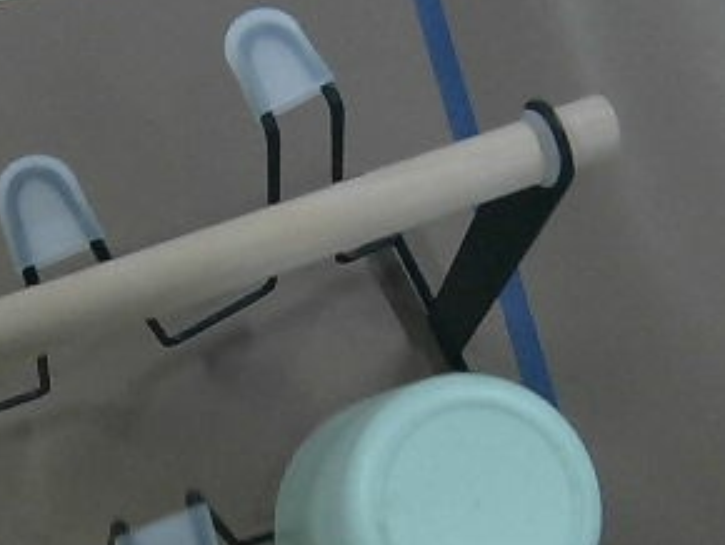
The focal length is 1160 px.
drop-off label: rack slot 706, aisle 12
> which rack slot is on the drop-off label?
slot 706
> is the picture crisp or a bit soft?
It's a bit soft, with fine detail blurred.
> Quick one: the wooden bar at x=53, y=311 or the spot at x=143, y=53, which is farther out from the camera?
The spot at x=143, y=53 is further away.
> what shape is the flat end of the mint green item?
round, roughly circular
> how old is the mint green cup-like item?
can't tell from the photo
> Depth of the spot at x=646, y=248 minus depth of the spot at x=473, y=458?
189 mm more distance.
